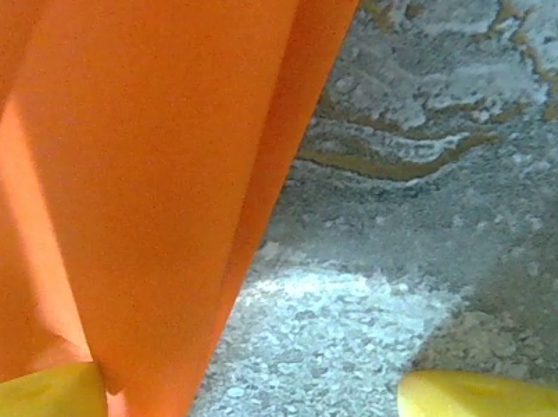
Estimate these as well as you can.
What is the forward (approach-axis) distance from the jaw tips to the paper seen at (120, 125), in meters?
0.005 meters
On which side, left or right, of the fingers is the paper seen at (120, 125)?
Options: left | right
left
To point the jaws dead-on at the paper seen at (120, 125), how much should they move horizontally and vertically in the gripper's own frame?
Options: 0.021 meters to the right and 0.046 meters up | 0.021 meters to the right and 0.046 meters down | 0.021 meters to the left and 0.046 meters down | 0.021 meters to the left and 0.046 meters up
0.021 meters to the left and 0.046 meters up
